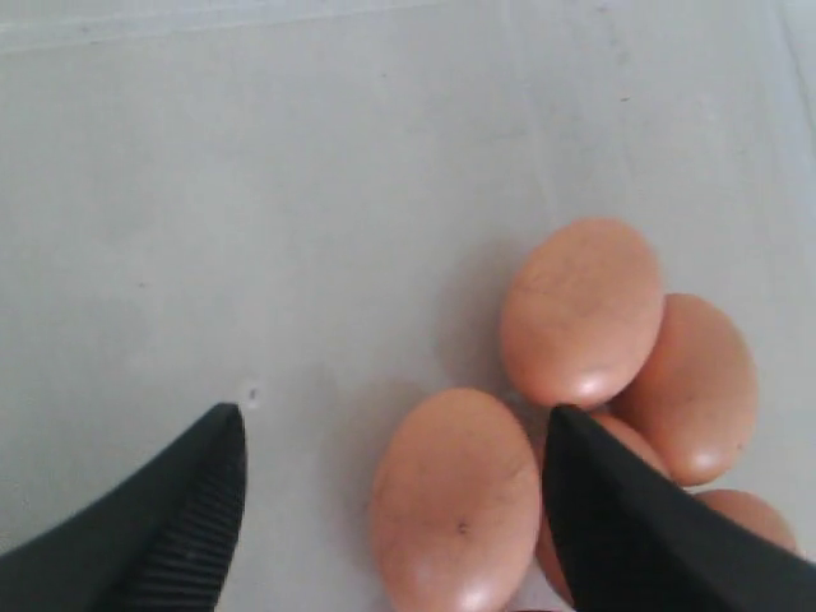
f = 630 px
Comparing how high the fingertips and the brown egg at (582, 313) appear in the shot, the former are lower.
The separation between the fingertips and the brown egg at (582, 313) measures 6.8 cm.
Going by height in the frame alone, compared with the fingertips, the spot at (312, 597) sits lower.
